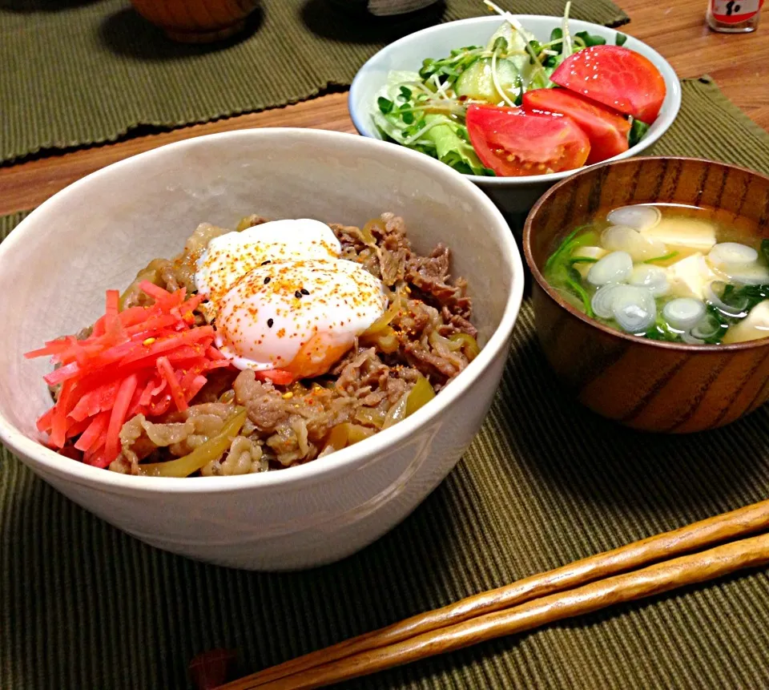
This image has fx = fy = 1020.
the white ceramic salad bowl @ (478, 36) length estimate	155 millimeters
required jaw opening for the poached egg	54 millimeters
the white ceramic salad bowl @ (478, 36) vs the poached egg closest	the poached egg
